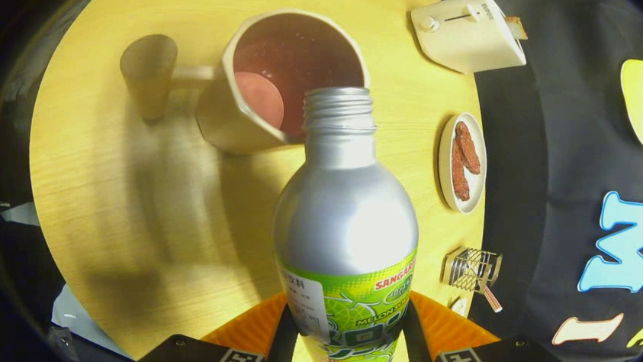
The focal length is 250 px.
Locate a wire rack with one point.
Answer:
[470, 269]

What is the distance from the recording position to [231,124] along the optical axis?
12.9 cm

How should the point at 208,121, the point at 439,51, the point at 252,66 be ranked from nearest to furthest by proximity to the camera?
the point at 208,121
the point at 252,66
the point at 439,51

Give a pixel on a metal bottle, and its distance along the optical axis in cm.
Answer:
[345,231], 7.8 cm

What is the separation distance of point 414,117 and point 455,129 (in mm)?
106

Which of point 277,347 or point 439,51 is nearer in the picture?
point 277,347

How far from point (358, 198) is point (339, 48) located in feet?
0.37

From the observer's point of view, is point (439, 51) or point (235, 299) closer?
point (235, 299)

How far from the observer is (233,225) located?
213 millimetres

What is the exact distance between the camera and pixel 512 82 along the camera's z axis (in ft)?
1.52

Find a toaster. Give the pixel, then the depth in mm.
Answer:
[467,32], 275 mm

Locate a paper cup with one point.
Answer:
(149, 73)

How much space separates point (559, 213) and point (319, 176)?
66.5 centimetres

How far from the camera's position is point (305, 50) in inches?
6.10

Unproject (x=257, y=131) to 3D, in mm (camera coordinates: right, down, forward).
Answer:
(-33, -28, 121)

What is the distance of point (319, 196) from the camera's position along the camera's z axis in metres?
0.08

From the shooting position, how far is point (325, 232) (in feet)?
0.26

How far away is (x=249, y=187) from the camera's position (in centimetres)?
22.1

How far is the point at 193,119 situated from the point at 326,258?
18.9cm

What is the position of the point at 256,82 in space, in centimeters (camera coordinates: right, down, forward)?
(-6.4, -10.8, 21.6)

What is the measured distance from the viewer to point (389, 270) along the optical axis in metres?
0.08
